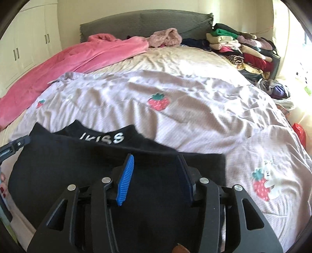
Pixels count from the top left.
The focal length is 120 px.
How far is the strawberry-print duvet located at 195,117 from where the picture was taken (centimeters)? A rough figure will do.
25

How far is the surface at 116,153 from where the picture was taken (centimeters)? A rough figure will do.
17

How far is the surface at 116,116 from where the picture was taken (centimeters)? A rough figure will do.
26

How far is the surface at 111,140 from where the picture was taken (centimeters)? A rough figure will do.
20

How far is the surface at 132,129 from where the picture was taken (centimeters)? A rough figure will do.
22

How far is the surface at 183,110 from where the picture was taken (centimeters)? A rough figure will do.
26

